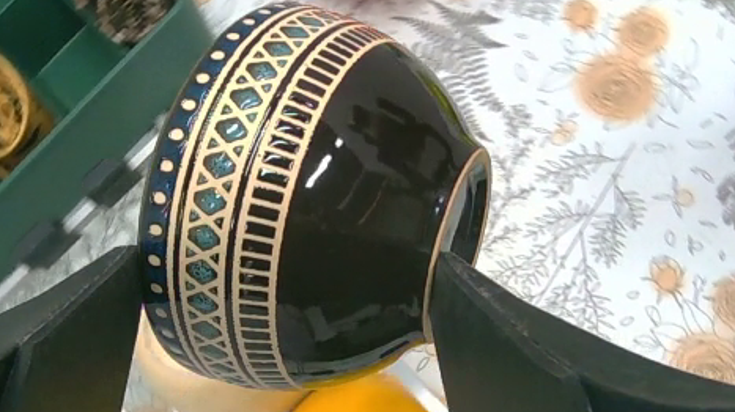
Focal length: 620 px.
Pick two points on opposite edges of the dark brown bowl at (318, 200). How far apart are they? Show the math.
Actual span ≈ 9.5 cm
Opposite edges: (255, 393), (370, 29)
Apparent span = √((370 − 255)² + (393 − 29)²) = 382 px
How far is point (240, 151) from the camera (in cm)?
12.9
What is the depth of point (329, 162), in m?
0.129
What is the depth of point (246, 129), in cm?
13.0
